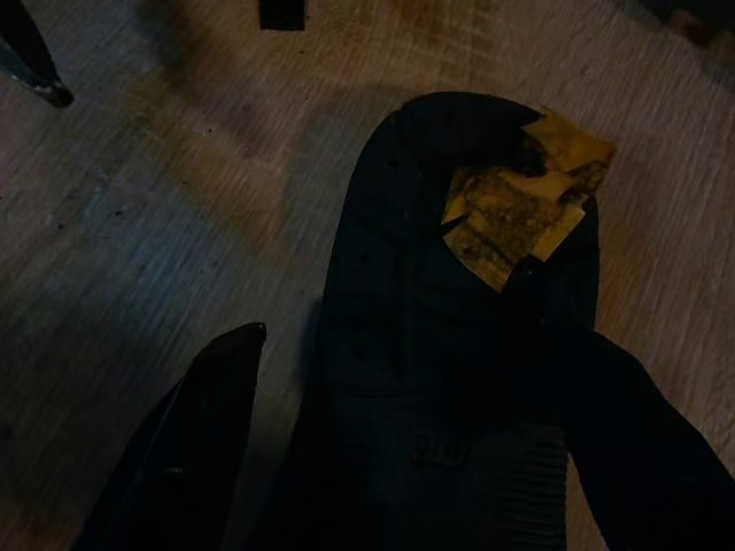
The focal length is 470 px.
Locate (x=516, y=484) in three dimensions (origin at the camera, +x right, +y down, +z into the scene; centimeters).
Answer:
(3.7, 5.5, 11.9)

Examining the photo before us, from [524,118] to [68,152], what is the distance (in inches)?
5.79

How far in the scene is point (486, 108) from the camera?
0.151 m

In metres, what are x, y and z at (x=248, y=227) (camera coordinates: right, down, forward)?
(-0.038, -0.013, 0.148)

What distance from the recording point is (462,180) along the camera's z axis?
0.142 m

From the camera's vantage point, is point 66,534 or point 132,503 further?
point 66,534

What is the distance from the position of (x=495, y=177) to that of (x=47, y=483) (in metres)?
0.148

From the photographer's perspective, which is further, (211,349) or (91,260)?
(91,260)

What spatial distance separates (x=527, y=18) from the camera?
19.0cm

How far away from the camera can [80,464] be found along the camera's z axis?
0.123 meters

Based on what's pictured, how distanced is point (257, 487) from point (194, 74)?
0.136 metres

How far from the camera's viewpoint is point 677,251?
162mm

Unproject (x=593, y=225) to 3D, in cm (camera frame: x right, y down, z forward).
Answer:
(6.8, -1.3, 14.3)

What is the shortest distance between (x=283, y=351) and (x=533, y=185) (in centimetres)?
8.9

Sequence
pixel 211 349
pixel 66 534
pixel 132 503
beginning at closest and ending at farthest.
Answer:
pixel 132 503 → pixel 211 349 → pixel 66 534

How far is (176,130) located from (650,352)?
0.562 ft

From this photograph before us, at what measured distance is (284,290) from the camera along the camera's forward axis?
14.2 centimetres

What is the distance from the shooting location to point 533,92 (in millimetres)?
179

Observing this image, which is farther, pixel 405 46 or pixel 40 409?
pixel 405 46

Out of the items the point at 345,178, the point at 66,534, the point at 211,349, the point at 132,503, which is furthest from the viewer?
the point at 345,178

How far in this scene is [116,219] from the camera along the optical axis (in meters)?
0.146

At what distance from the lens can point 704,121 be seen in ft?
0.589

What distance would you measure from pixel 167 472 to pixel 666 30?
0.232 m
